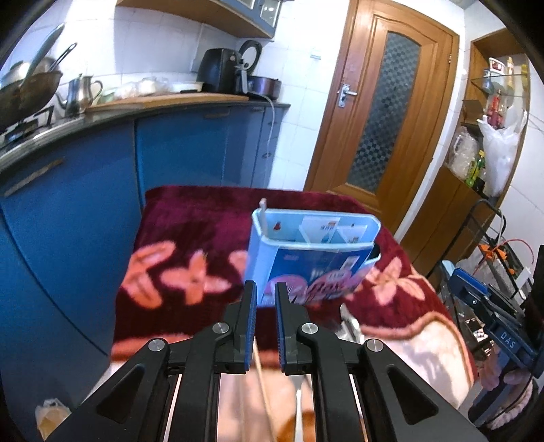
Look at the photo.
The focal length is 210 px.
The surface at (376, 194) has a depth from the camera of 144.5 cm.
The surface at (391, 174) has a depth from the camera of 131.7 cm.
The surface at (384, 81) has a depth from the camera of 97.9 cm.
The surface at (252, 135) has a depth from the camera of 106.8 cm.
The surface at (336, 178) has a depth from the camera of 149.4 cm.
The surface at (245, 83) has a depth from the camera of 91.9 cm.
